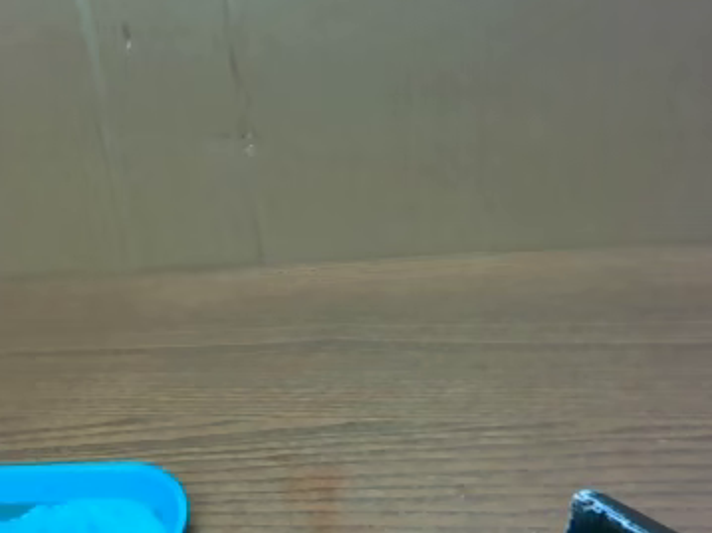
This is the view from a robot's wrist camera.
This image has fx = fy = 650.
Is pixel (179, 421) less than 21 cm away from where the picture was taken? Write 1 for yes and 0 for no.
0
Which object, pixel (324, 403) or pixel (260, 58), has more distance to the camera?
pixel (260, 58)
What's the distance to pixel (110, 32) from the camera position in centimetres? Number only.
58.0
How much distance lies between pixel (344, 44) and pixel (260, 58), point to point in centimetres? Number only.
7.5
